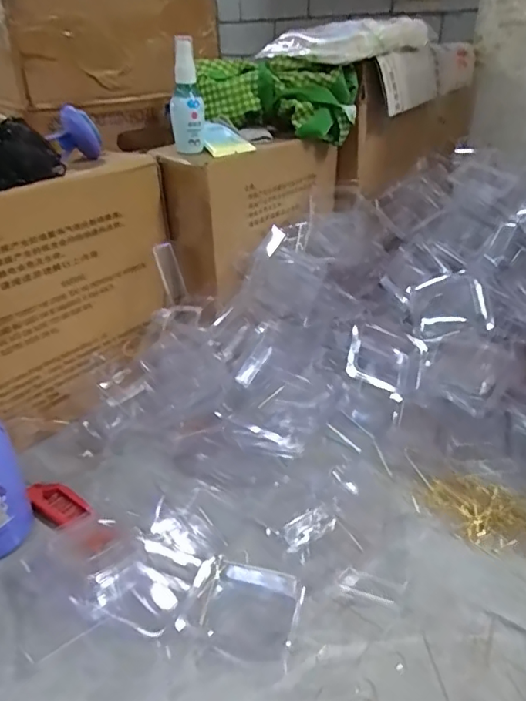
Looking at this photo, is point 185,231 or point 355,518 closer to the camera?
point 355,518

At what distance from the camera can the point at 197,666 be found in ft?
1.253

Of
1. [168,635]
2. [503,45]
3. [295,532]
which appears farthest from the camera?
[503,45]

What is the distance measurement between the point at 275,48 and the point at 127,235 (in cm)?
34.4

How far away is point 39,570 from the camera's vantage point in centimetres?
44.5

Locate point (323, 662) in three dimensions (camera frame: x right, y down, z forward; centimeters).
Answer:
(4.4, 22.7, 38.1)

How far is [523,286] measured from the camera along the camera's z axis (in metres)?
0.674

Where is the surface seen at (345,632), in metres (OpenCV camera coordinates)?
(0.063, 0.216, 0.402)

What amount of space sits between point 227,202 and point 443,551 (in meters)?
0.446

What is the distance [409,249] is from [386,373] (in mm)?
181

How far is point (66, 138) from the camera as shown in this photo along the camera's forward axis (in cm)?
60.7

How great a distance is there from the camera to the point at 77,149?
0.616 m

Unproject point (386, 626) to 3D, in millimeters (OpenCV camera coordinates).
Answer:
(95, 213, 404)

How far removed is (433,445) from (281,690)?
30.0cm

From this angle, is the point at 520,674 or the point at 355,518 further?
the point at 355,518

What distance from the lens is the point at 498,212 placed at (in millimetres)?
707

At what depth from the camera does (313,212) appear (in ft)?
2.461

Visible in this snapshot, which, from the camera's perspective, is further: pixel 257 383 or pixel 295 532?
pixel 257 383

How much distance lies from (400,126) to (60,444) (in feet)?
2.205

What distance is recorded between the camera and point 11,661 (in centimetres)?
39.1

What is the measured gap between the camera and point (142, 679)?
1.241 feet

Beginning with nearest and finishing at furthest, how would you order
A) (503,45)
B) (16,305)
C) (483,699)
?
(483,699)
(16,305)
(503,45)

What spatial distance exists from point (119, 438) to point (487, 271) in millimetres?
495
